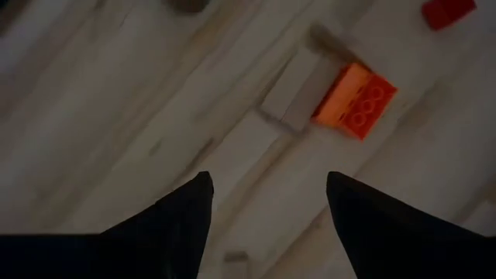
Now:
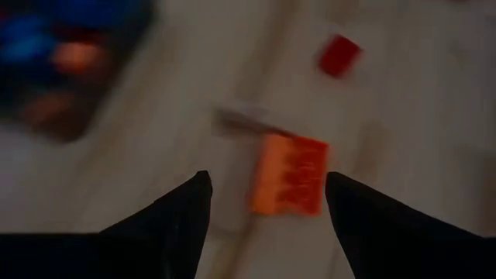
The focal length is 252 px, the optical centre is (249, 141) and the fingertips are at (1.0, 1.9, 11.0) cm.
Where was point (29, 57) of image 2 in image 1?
out of view
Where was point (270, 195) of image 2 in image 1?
[334, 113]
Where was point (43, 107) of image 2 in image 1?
out of view
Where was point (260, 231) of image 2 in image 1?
[312, 137]
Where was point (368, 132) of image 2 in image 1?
[436, 89]
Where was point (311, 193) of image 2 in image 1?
[365, 123]
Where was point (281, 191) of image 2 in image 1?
[343, 113]
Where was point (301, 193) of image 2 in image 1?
[357, 119]
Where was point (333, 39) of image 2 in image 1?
out of view
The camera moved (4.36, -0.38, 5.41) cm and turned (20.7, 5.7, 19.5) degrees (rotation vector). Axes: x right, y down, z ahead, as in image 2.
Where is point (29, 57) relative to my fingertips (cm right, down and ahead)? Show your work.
Same point in image 1: out of view, so can't triangulate
Depth ≈ 20.4 cm
Right of the camera ≈ -18.1 cm
Down from the camera ≈ -6.9 cm
From the fingertips = (right, down, depth) - fingertips = (-18.1, -6.9, 20.4) - (1.0, 1.9, 11.0) = (-19.1, -8.8, 9.4) cm
Is that point where the fingertips would close? no
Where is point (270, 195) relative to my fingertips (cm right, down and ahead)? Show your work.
Same point in image 1: (334, 113)
Lens distortion: small
With the camera's turn undone = (334, 113) rotated by (-20.7, -5.7, -19.5) degrees = (309, 181)
Disparity in x = 309 - 270 = 39 px
Pixels from centre = 309 - 249 = 60 px
Depth = (focal length × move right - pixels from centre × move ahead) / disparity = (252 × 4.36 - 60 × 5.41) / 39 = (1098.72 - 324.6) / 39 = 774.12 / 39 = 19.8 cm
Right of the camera = (x - centre x) × depth / focal length = (270 - 249) × 19.8 / 252 = 1.7 cm
Down from the camera = (y - centre y) × depth / focal length = (195 - 141) × 19.8 / 252 = 4.2 cm
From the fingertips = (right, down, depth) - fingertips = (1.7, 4.2, 19.8) - (1.0, 1.9, 11.0) = (0.7, 2.3, 8.8) cm
Is that point where the fingertips would close? no
